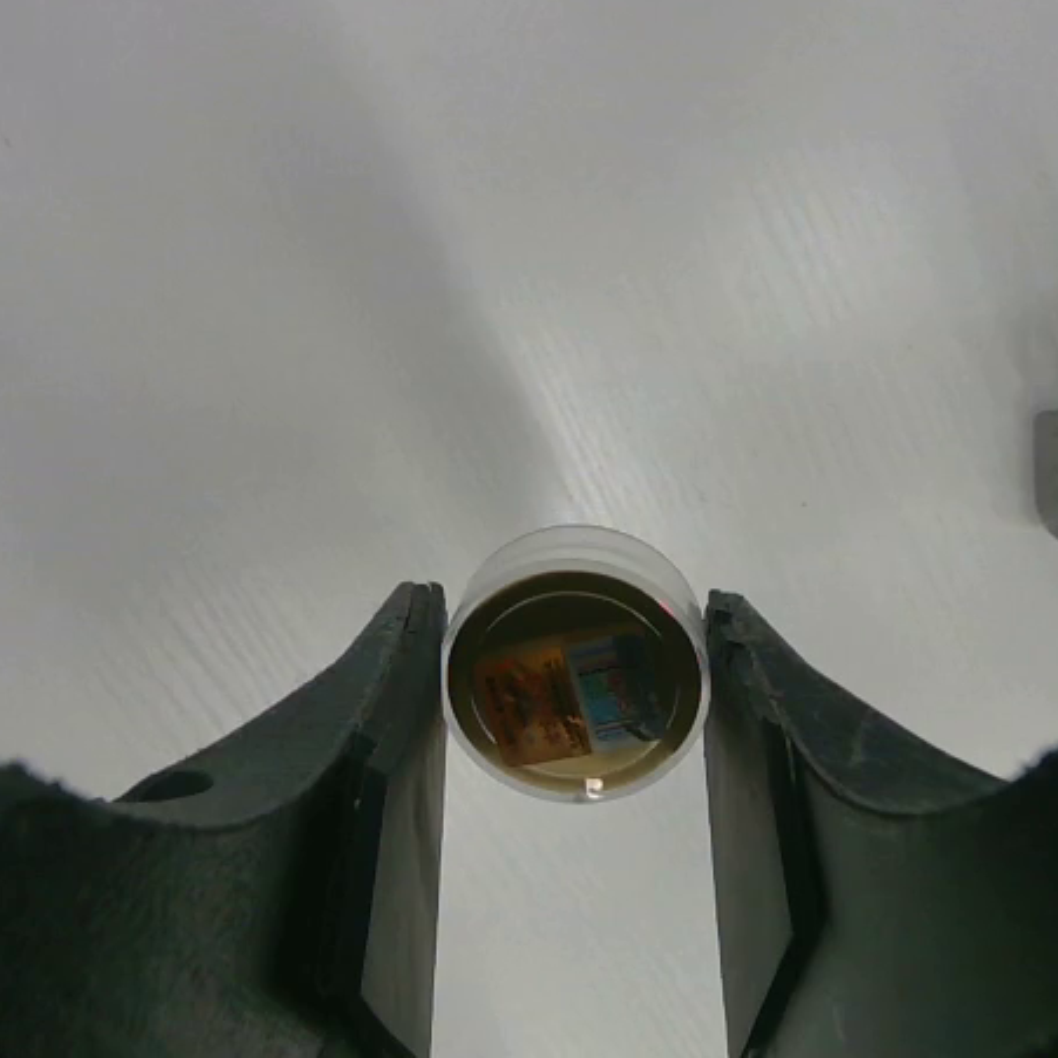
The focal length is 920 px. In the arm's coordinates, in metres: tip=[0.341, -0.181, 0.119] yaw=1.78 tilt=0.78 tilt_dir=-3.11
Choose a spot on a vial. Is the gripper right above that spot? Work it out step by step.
Vial: pixel (575, 658)
Going straight down, the gripper lands at: (579, 612)
Error right in the image ≈ -0.004 m
Error up in the image ≈ -0.002 m
Image right, in the arm's axes = (cos(yaw), sin(yaw)) = (cos(1.78), sin(1.78)) = (-0.208, 0.978)
Image up, in the arm's axes = (-sin(yaw), cos(yaw)) = (-0.978, -0.208)
Move = error right * image right + error up * image up = -0.004 * (-0.208, 0.978) + (-0.002) * (-0.978, -0.208) = (0.003, -0.003) m
New position = tip + move = (0.341, -0.181) + (0.003, -0.003) = (0.344, -0.184) m
Length of the move = sqrt(0.003^2 + (-0.003)^2) = 0.004 m
Lined up (within 0.02 m)? 0.004 < 0.02, so yes
